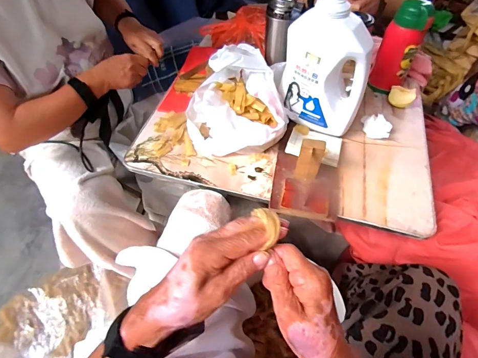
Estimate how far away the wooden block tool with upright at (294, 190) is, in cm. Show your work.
Endpoints: (291, 123), (291, 215)
Real span ≈ 16.5 cm
Span in the image = 215 - 123 = 92 px
Focal length ≈ 300 px
Depth = focal length × real span / span in the image = 300 × 16.5 / 92 = 53.8 cm
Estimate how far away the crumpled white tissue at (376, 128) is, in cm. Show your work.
Endpoints: (362, 127), (392, 127)
Real span ≈ 6.3 cm
Span in the image = 392 - 362 = 30 px
Depth = focal length × real span / span in the image = 300 × 6.3 / 30 = 63.0 cm
